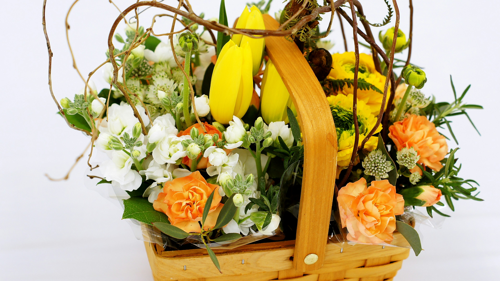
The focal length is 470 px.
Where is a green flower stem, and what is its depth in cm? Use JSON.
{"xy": [186, 90], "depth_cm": 36.6}
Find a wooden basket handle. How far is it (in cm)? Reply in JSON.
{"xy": [313, 146], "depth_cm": 33.1}
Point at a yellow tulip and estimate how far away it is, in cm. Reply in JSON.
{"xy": [231, 83], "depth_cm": 37.3}
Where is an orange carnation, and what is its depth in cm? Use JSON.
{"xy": [189, 202], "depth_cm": 35.4}
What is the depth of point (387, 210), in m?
0.363
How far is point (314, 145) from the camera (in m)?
0.331
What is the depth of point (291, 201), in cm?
41.9
